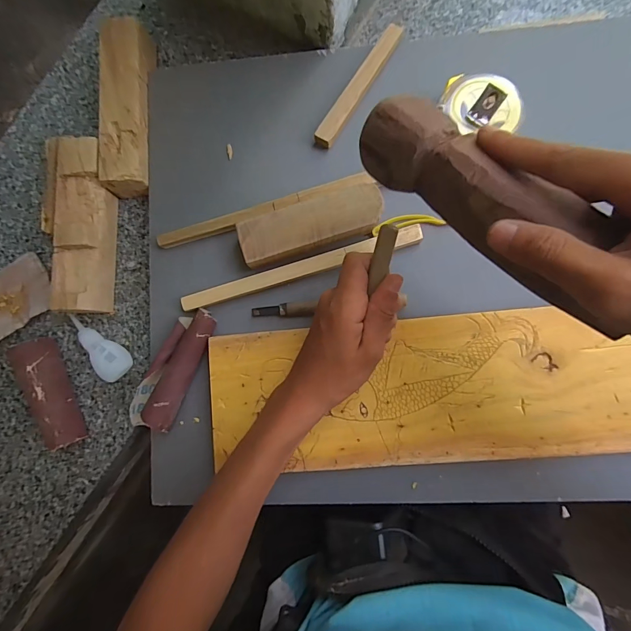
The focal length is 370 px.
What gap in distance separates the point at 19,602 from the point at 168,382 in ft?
0.932

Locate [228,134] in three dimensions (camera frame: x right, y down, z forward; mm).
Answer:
(-81, -168, 340)

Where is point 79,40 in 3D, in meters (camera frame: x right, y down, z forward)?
(-0.247, -0.289, 0.380)

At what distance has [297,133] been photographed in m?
0.337

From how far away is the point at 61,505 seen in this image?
13.73 inches

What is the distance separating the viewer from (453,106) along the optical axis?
29.9cm

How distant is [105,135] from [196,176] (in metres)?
0.089

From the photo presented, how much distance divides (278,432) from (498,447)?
0.557 ft

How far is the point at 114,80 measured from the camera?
0.333 m

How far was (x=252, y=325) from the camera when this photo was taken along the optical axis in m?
0.327

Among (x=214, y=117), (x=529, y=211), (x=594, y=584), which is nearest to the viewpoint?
(x=529, y=211)

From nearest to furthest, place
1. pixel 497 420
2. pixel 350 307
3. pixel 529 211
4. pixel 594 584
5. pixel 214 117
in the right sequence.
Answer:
pixel 529 211, pixel 350 307, pixel 497 420, pixel 214 117, pixel 594 584

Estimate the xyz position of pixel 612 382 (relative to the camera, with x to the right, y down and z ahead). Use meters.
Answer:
(0.223, 0.051, 0.283)

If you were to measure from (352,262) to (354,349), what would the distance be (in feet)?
0.186

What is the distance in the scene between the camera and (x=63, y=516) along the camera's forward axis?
0.348 m

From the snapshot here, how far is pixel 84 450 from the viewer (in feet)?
1.156

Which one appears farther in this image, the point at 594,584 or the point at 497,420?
the point at 594,584

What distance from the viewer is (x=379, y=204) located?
29.7cm

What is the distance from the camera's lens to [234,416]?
304mm

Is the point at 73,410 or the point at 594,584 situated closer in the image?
the point at 73,410

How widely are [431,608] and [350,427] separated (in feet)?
0.423

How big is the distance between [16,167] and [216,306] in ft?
0.883

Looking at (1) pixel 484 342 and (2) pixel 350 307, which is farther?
(1) pixel 484 342
